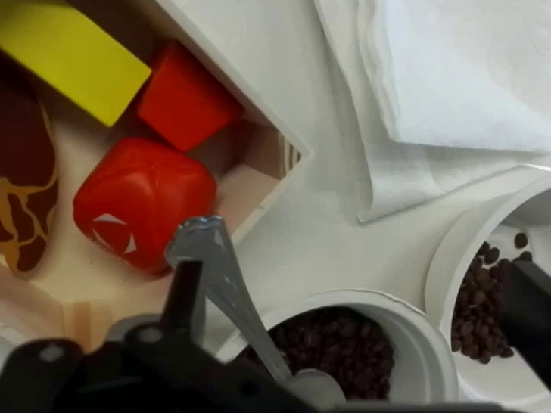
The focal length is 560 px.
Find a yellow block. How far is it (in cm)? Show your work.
Pixel: (29, 23)
Opposite edges: (41, 78), (86, 16)
Size in pixels = √((86 − 41)² + (78 − 16)²) = 77 px
Actual size ≈ 2.9 cm
Depth = focal length × actual size / size in pixels = 560 × 2.9 / 77 = 21.1 cm
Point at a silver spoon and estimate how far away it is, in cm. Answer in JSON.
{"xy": [200, 242], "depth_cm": 18.8}
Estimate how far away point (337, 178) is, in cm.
30.3
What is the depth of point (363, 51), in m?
0.26
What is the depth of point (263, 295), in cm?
30.5
